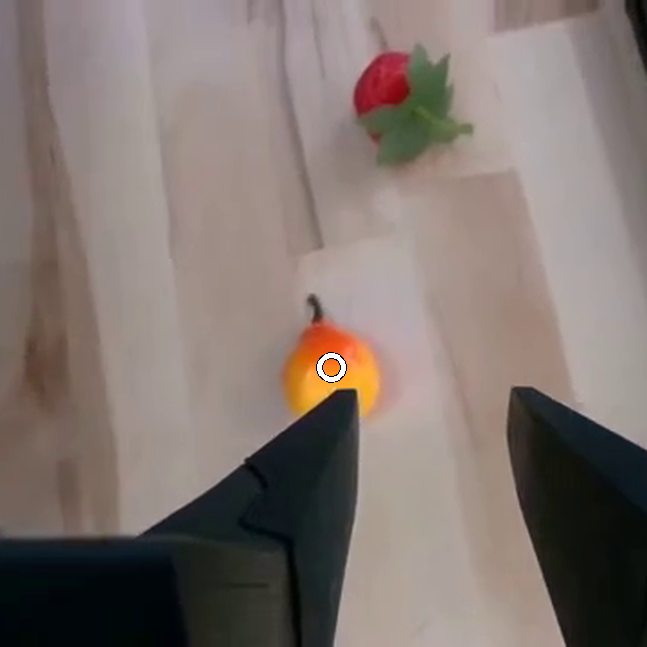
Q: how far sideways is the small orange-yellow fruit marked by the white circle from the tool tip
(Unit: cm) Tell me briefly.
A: Something like 2.9 cm to the left.
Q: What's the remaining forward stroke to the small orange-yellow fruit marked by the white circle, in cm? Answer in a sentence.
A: That'd be 6.8 cm.
